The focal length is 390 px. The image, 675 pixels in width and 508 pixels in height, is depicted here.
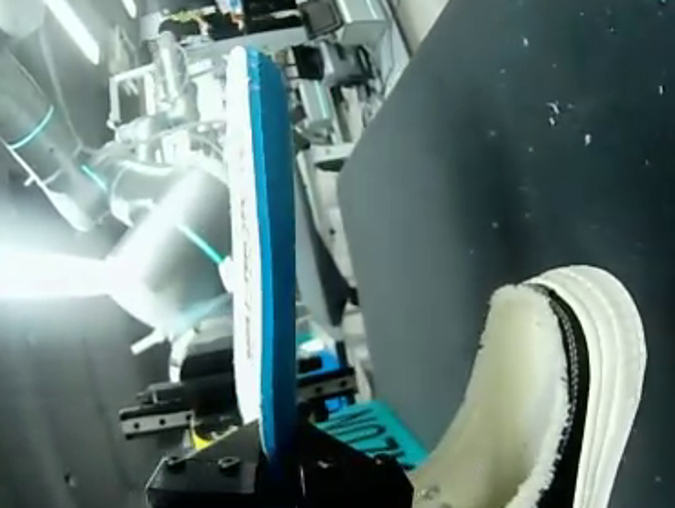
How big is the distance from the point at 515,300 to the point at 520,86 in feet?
0.372

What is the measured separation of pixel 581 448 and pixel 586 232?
3.82 inches

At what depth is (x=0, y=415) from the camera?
182.7 centimetres

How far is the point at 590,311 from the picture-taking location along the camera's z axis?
0.131m

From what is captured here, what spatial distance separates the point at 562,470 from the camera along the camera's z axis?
11.6 centimetres

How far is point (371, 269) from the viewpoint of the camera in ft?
1.892

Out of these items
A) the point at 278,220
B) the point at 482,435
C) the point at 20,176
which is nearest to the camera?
the point at 278,220

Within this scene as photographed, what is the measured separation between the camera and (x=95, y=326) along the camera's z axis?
3.592m

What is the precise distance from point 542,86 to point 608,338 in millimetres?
121

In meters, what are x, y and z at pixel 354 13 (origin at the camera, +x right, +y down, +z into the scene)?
(0.124, -1.144, 1.589)

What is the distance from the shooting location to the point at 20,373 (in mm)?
2189

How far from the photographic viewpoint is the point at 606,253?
147 mm

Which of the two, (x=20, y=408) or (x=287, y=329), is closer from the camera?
(x=287, y=329)

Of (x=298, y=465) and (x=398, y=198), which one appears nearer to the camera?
(x=298, y=465)

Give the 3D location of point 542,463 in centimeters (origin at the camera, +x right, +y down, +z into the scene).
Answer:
(8.4, 7.7, 11.9)

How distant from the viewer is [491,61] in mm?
194

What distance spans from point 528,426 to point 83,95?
4835mm

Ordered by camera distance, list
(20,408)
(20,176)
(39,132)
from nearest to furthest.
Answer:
(39,132), (20,408), (20,176)

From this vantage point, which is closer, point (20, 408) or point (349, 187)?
point (349, 187)

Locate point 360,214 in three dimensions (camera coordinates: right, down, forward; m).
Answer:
(0.035, -0.058, 0.573)

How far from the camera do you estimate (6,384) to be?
1982 millimetres

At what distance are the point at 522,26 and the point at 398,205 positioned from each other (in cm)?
26.5

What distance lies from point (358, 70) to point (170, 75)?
1.060m
